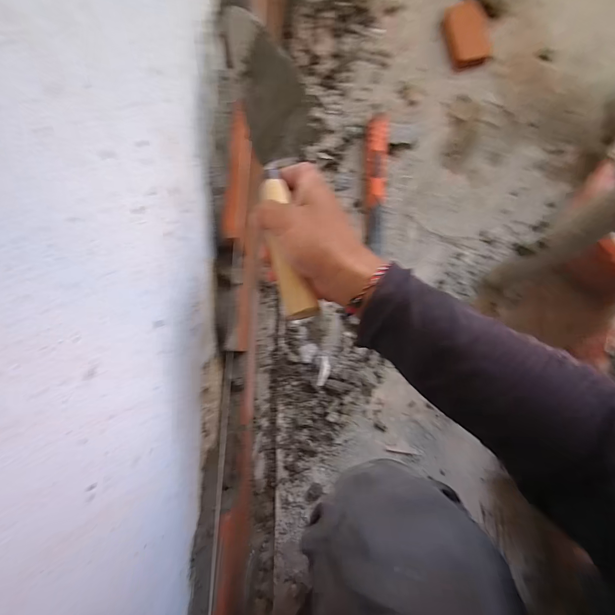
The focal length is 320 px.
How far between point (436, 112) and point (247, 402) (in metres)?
0.61

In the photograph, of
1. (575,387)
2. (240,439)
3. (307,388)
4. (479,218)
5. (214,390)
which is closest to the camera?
(575,387)

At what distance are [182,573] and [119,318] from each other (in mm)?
307

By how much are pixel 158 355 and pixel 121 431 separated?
0.231 feet

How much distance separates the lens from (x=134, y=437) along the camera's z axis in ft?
0.74

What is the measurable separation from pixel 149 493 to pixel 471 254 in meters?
0.58

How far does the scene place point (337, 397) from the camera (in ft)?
1.70

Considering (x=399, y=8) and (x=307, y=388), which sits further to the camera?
(x=399, y=8)

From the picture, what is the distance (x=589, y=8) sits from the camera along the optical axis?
2.156ft

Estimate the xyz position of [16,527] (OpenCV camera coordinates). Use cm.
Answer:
(-13.6, 10.3, 13.2)

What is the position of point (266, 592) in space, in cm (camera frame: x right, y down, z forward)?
(-6.9, 47.6, 48.4)

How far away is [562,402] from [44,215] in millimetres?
316

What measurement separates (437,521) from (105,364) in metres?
0.24

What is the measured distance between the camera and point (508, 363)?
0.22 m

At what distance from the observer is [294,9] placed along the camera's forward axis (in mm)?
666

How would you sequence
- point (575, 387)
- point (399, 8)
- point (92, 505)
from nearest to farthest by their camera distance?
point (92, 505) → point (575, 387) → point (399, 8)

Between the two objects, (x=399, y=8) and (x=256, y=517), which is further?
(x=399, y=8)

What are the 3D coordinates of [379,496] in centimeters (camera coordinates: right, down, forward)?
(5.0, 13.3, 21.3)

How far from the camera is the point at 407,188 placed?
0.59 metres

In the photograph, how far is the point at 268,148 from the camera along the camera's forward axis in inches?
13.87

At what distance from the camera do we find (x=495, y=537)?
484mm

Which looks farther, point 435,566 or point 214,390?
point 214,390

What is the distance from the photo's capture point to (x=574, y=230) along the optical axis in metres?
0.36
